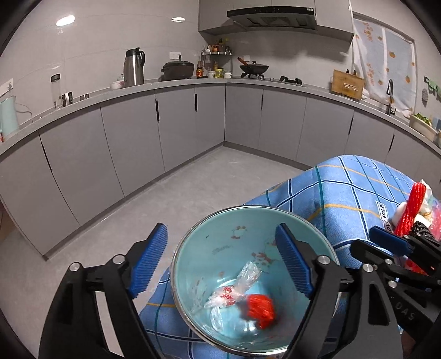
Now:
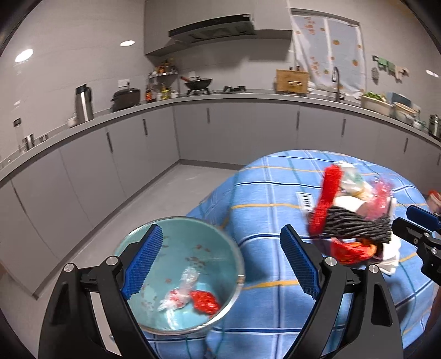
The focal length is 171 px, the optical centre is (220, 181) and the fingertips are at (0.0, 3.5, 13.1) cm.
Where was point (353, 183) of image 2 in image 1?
[427, 204]
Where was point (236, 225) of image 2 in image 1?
[332, 226]
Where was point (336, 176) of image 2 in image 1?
[422, 194]
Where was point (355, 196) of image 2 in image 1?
[424, 216]
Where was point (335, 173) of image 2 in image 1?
[422, 191]
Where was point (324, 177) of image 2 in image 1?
[410, 193]
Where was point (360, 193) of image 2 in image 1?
[428, 215]
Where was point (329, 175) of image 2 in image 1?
[416, 192]
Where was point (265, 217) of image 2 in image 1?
[358, 221]
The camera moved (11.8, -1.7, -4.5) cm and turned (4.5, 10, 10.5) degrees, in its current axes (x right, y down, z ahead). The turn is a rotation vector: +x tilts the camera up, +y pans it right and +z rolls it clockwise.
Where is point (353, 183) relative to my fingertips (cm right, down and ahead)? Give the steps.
Same point in image 1: (427, 204)
Lens distortion: too large to triangulate
Estimated depth ≈ 22.2 cm
Right of the camera ≈ 22.2 cm
Down from the camera ≈ 0.3 cm
From the fingertips = (right, down, depth) − fingertips = (22.2, 0.3, 22.2) − (0.0, 3.5, 13.1) = (22.2, -3.2, 9.1) cm
Would closing now pinch that exact spot? no
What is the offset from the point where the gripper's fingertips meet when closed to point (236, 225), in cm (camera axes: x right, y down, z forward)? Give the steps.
Same point in image 1: (332, 226)
Lens distortion: too large to triangulate
Estimated depth ≈ 28.6 cm
Right of the camera ≈ 2.7 cm
Down from the camera ≈ 7.6 cm
From the fingertips = (right, down, depth) − fingertips = (2.7, 7.6, 28.6) − (0.0, 3.5, 13.1) = (2.7, 4.1, 15.5) cm
Would closing now pinch that exact spot? no
